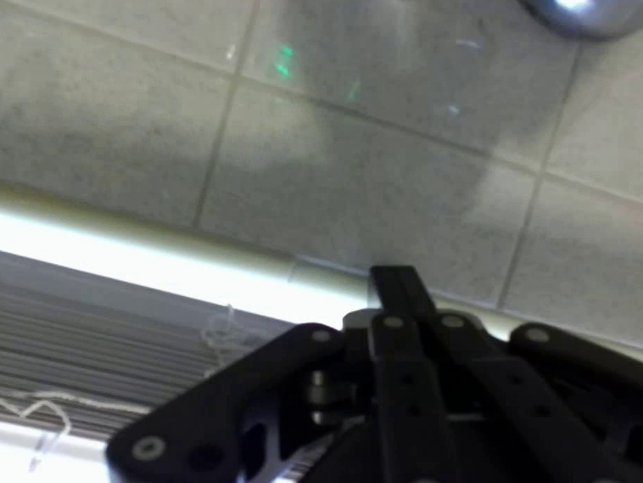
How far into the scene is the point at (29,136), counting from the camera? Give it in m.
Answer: 0.149 meters
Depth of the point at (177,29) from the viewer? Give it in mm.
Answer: 152 millimeters
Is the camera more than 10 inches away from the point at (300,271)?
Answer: no
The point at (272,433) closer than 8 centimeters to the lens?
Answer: no
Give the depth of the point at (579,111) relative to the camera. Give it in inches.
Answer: 7.0 inches
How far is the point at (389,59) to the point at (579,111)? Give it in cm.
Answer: 6.9 centimeters
